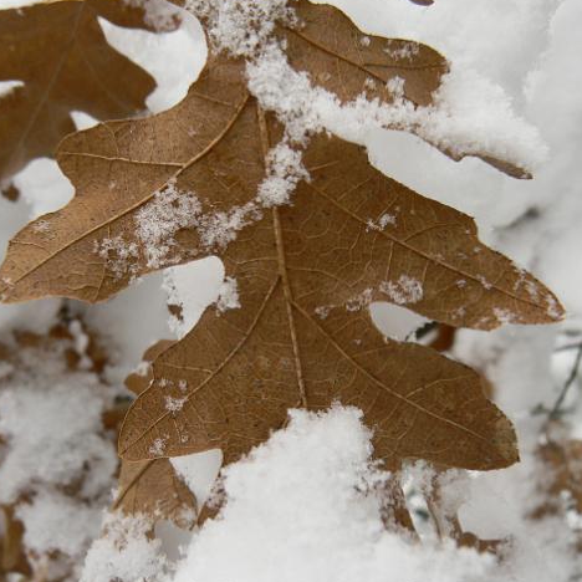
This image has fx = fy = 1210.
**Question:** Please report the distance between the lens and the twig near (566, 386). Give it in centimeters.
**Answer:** approx. 34.7 cm

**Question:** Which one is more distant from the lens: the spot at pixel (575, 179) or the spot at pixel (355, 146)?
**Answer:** the spot at pixel (575, 179)

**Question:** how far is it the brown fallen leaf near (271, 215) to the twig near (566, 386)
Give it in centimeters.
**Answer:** approx. 15.8 cm

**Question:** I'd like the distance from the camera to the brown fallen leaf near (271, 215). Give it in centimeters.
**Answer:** approx. 22.4 cm

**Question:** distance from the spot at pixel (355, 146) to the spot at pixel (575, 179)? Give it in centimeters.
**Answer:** approx. 12.2 cm

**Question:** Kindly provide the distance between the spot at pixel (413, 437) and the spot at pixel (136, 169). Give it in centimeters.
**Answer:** approx. 7.1 cm

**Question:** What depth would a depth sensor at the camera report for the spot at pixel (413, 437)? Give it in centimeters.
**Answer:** approx. 22.2 cm

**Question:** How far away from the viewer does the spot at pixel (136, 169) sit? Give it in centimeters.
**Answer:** approx. 22.3 cm

